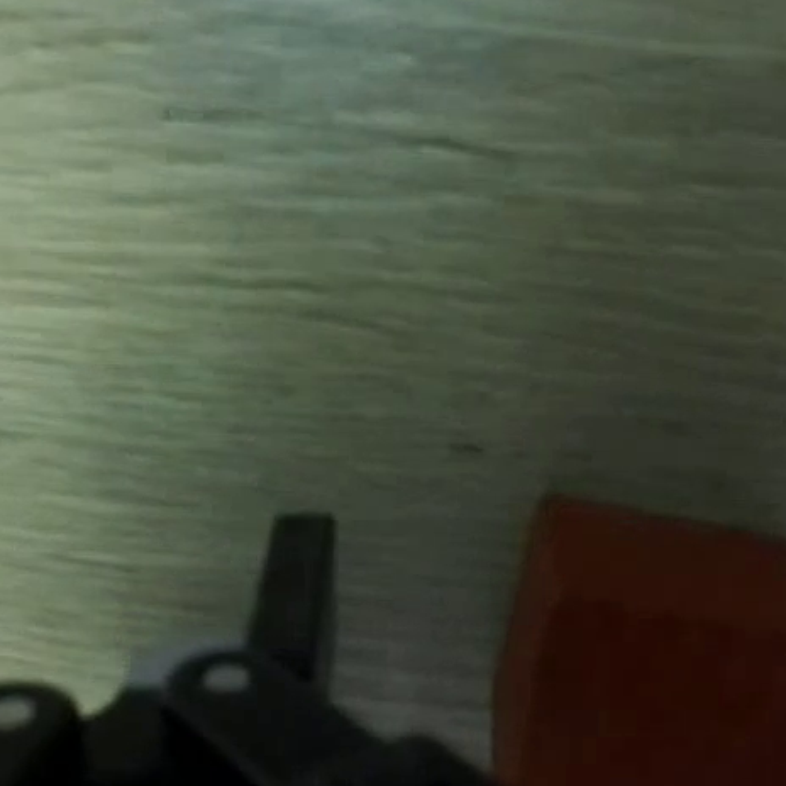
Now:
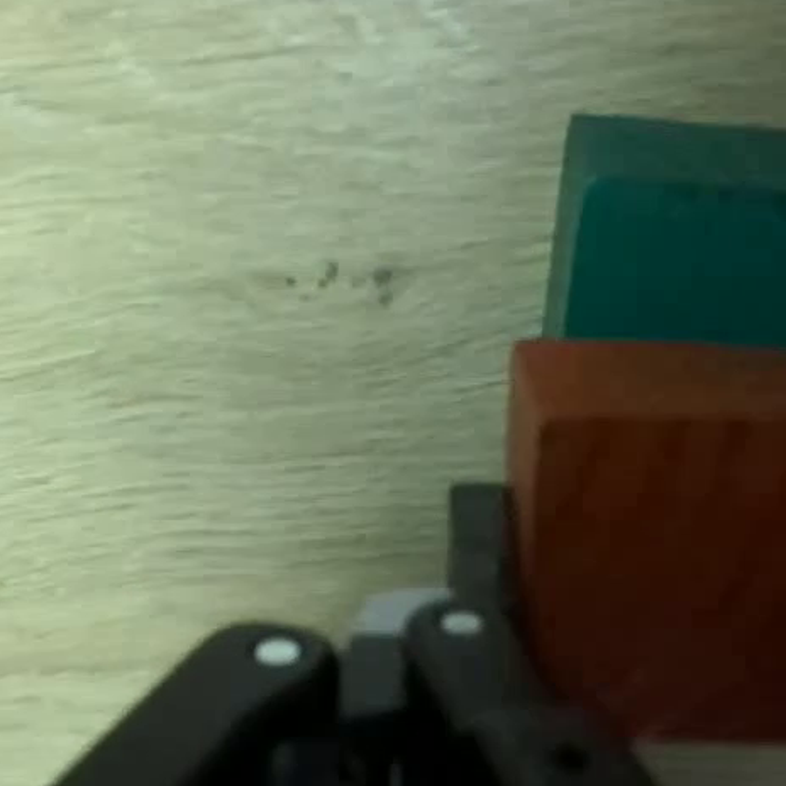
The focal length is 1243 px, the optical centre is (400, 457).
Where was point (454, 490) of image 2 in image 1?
moved
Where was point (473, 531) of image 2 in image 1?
on the gripper
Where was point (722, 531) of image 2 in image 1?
moved
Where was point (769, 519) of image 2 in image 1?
moved
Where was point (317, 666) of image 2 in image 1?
on the gripper
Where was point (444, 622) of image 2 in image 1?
on the gripper
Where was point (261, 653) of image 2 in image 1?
on the gripper
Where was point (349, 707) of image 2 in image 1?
on the gripper
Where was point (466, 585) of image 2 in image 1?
on the gripper
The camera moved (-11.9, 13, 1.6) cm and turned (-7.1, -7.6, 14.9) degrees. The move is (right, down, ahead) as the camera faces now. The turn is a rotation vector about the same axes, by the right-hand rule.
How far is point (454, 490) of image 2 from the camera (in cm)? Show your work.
Match in image 1: it moved, so can't triangulate
Depth ≈ 16.4 cm
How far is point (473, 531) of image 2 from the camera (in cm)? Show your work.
Match in image 1: it moves with the camera, so can't triangulate
Depth ≈ 15.3 cm
